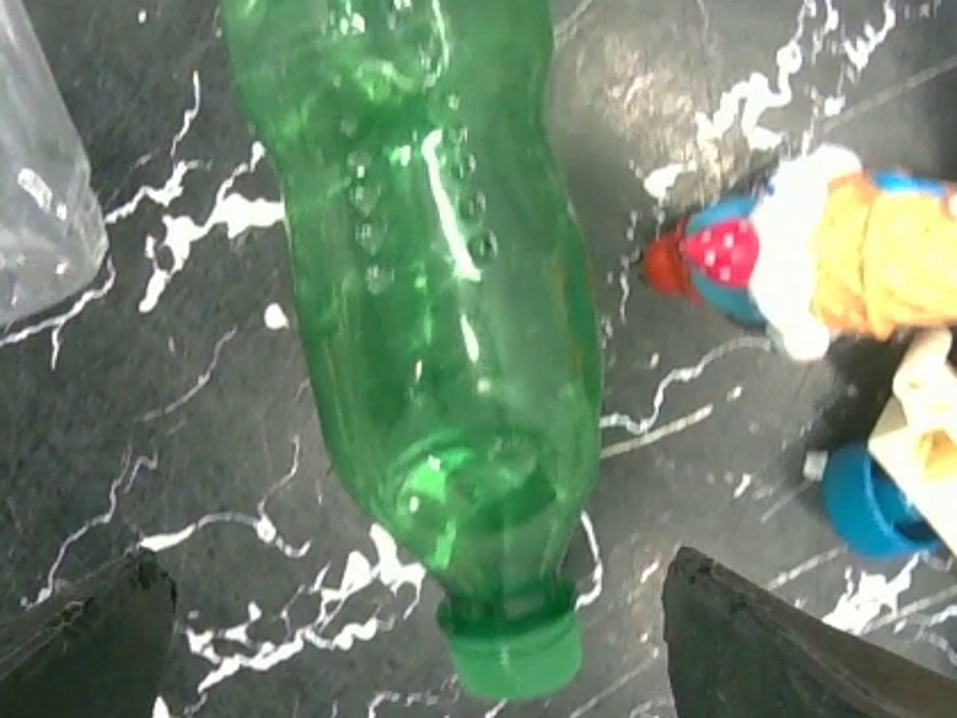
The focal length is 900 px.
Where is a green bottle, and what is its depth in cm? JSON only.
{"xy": [388, 37], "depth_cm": 14.5}
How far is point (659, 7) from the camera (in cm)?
18.9
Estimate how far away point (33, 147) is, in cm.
16.8
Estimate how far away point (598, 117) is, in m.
0.198
